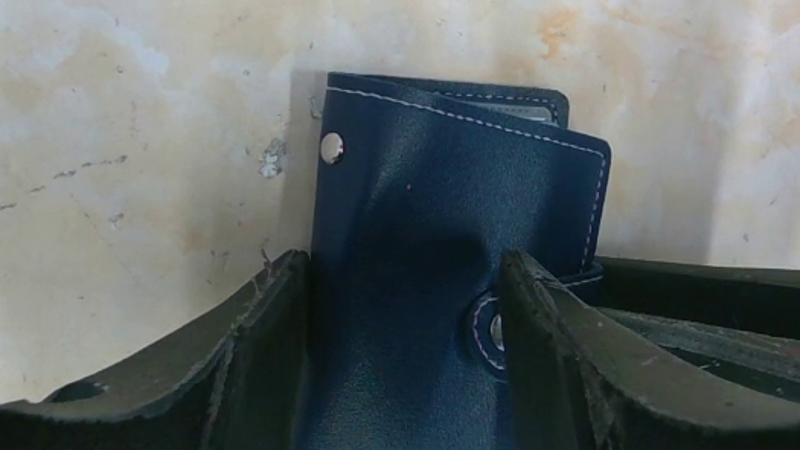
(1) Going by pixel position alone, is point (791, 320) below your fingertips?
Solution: yes
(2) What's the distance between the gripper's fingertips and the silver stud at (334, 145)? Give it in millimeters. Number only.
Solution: 32
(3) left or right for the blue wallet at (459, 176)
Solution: right
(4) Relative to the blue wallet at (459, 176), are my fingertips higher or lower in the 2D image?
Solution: lower
